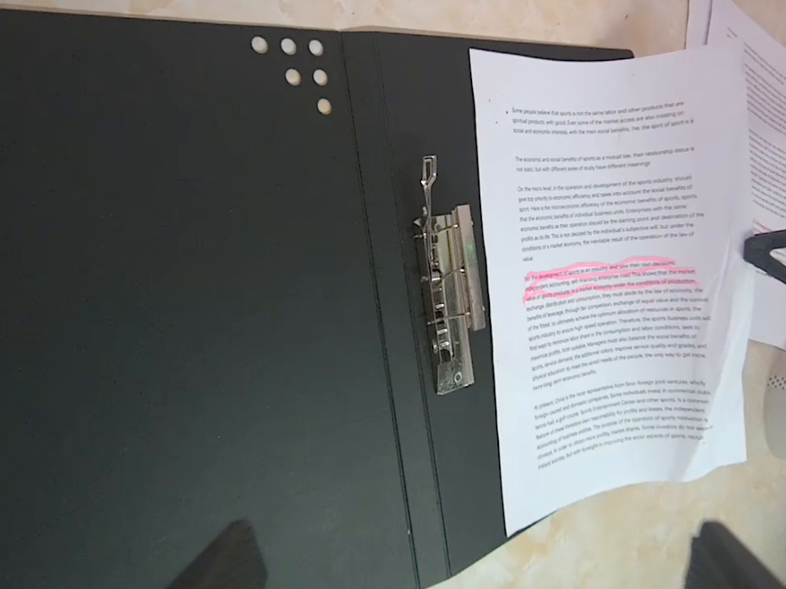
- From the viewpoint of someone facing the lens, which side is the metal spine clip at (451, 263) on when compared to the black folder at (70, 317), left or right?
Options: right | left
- left
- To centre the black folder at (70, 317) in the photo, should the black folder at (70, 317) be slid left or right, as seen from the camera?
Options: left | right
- right
